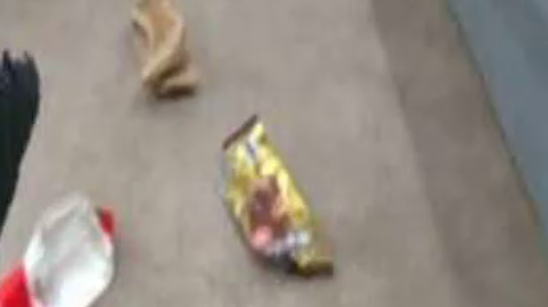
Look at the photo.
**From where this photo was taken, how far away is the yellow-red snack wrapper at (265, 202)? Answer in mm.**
829 mm

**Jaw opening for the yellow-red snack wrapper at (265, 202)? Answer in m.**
0.072 m

